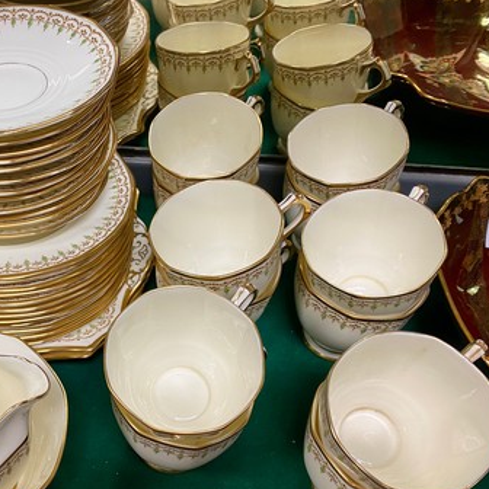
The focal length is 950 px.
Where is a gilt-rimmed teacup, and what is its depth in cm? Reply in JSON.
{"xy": [184, 374], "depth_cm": 56.1}
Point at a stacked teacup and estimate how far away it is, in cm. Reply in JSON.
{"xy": [400, 428], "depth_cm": 53.5}
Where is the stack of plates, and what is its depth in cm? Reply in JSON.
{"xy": [13, 271], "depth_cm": 52.5}
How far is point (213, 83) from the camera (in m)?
0.68
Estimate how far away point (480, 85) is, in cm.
71.3
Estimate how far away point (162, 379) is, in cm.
55.9
